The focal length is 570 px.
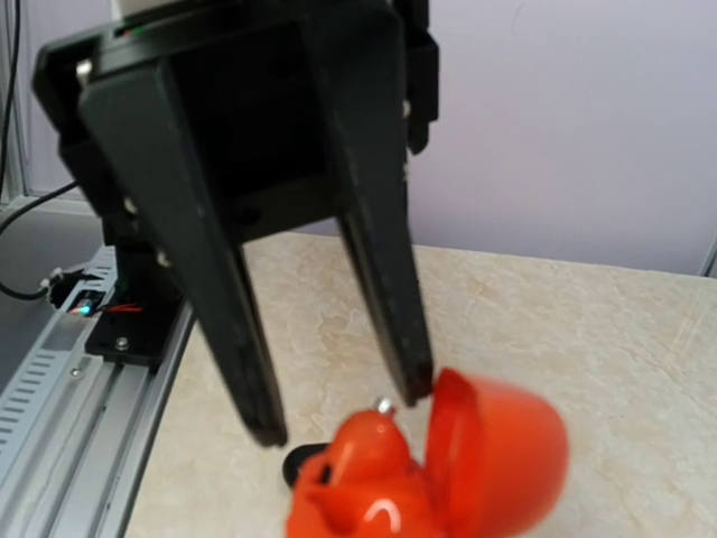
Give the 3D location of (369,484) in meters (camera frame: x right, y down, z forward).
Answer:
(0.003, 0.033, 0.084)

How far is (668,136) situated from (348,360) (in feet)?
1.788

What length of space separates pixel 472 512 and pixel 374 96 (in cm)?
7.7

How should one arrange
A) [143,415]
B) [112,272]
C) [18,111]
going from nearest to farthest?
1. [143,415]
2. [112,272]
3. [18,111]

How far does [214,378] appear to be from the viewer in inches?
18.30

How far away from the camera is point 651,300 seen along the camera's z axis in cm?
67.6

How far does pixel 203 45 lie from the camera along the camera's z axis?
0.373 ft

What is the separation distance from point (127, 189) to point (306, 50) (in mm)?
51

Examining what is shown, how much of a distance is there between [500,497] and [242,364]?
4.6cm

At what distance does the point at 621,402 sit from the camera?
1.635 ft

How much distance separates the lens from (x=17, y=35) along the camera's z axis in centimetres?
59.6

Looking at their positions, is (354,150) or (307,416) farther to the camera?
(307,416)

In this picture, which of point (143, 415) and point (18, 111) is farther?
point (18, 111)

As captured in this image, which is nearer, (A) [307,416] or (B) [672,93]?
(A) [307,416]

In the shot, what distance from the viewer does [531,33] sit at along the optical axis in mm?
639

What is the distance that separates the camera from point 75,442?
381 mm

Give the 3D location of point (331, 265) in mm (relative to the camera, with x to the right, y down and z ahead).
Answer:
(-25, -5, 650)

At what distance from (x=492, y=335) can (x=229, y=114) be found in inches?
18.76

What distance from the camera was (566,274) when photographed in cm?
70.8

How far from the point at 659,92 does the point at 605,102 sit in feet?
0.257

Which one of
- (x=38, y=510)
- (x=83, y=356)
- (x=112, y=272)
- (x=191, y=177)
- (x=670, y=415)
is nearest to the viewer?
(x=191, y=177)

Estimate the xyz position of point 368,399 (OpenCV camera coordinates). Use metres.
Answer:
(0.013, 0.108, 0.468)

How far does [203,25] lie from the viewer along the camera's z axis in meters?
0.120
